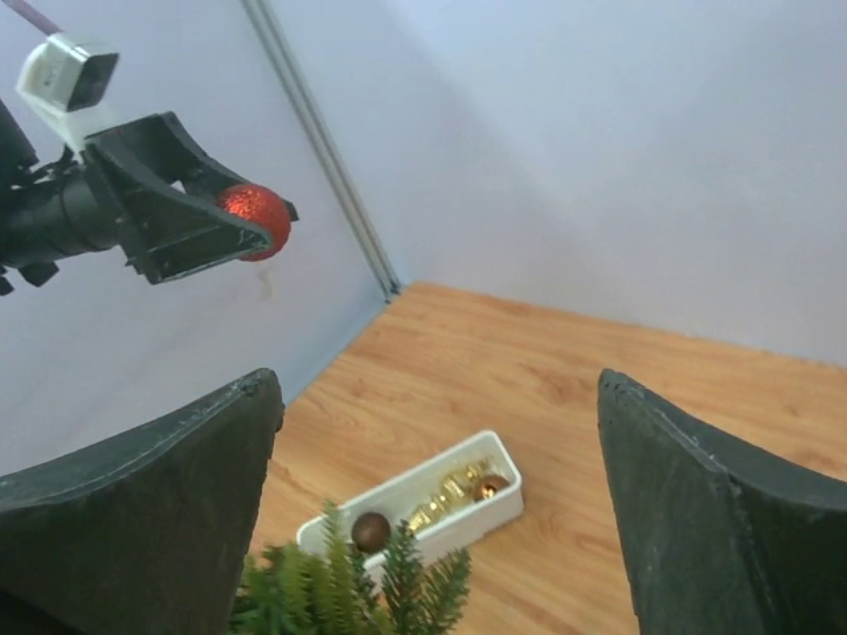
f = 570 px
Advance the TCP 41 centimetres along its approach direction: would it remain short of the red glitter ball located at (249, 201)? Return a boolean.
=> false
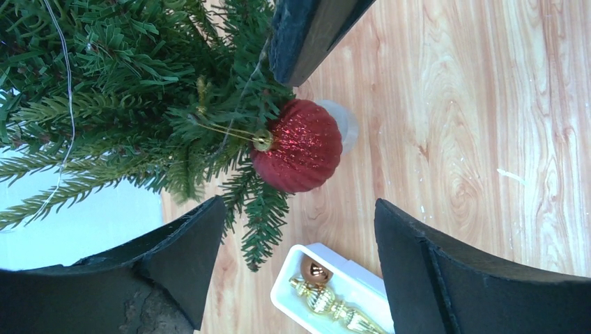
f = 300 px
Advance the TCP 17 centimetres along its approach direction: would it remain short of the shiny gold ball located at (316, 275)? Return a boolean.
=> false
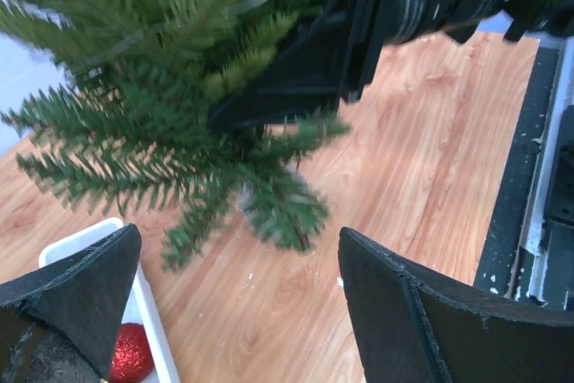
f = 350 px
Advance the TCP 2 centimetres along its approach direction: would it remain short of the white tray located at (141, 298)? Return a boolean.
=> true
